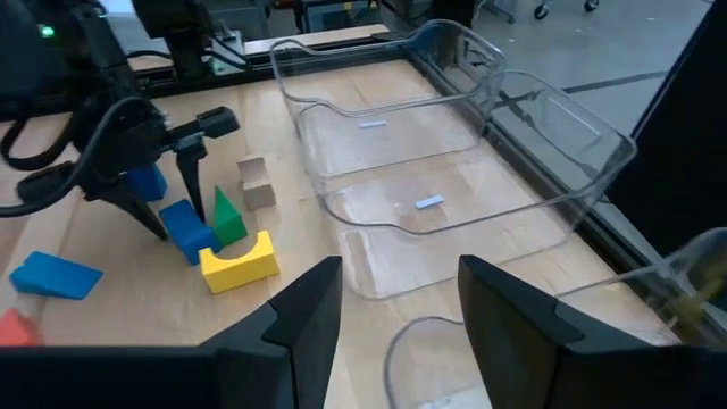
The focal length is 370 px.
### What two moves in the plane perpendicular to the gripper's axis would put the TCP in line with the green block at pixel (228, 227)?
left by 14.2 centimetres, down by 8.8 centimetres

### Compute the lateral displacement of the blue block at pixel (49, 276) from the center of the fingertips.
left by 28.6 centimetres

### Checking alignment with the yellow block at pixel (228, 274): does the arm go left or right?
left

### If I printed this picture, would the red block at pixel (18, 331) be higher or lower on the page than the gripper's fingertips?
lower

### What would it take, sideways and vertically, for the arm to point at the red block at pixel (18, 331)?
left by 26.4 centimetres, down by 12.4 centimetres

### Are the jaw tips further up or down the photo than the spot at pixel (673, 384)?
up

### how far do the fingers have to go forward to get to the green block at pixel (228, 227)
22.5 centimetres

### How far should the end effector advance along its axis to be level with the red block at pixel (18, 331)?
12.2 centimetres

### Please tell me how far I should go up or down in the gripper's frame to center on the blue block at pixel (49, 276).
down by 11.4 centimetres

